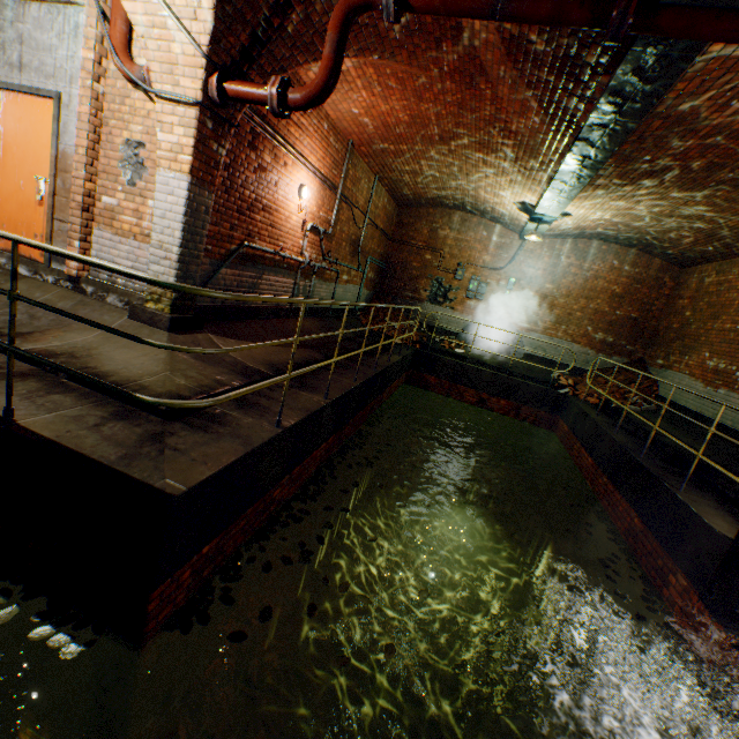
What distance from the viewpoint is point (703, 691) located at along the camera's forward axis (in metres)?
3.71

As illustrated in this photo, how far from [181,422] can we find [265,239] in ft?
13.4

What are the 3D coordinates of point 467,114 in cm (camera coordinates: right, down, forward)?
(168, -438, 635)

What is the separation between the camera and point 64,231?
5047 millimetres

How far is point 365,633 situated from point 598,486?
5.43 metres

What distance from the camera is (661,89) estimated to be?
3.87 m

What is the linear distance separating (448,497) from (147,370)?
411 inches

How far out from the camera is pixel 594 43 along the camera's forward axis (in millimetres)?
3783

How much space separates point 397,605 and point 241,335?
686cm

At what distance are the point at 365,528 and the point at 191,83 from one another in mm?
9595

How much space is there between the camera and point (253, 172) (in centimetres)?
558

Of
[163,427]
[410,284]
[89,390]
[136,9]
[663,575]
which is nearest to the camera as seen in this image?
[163,427]

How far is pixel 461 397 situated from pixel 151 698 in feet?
32.9

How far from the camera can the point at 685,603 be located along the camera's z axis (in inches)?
169

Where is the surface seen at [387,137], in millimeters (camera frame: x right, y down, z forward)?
(385, -4981, 7949)

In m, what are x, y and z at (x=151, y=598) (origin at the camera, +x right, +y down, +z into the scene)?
(-1.52, 1.60, 2.58)

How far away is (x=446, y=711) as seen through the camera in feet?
20.9

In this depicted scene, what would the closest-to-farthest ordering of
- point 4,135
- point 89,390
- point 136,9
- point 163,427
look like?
point 163,427, point 89,390, point 136,9, point 4,135

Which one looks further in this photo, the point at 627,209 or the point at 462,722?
the point at 627,209

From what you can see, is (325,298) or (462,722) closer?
(462,722)

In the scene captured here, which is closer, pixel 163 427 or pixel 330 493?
pixel 163 427

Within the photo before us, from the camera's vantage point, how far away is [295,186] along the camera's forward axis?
22.1ft

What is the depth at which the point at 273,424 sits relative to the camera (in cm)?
378
